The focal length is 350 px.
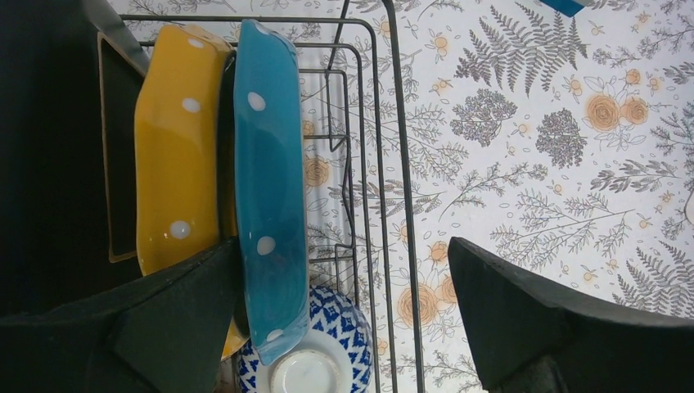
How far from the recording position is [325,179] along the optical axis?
33.0 centimetres

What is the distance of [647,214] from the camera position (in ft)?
1.238

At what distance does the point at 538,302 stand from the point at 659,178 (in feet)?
1.401

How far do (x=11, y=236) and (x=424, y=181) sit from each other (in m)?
0.296

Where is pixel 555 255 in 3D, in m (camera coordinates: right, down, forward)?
(0.212, 0.056, 0.359)

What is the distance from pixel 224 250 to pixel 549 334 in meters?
0.103

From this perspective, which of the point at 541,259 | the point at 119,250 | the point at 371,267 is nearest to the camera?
the point at 119,250

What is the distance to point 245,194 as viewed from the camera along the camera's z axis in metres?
0.129

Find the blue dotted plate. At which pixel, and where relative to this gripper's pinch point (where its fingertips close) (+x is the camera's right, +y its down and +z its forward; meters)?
(270,188), offset (-0.027, -0.023, -0.017)

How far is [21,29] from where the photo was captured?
0.401 ft

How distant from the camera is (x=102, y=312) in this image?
0.069 m

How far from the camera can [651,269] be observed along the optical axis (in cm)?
37.4

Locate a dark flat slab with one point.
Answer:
[114, 164]

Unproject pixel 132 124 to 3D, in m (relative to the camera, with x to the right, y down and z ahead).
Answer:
(-0.110, -0.038, 0.177)

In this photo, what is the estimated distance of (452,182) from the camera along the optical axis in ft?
1.141

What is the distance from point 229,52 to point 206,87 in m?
0.023

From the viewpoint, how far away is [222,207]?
0.138 m

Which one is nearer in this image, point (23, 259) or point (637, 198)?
point (23, 259)

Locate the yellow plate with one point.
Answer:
(177, 148)
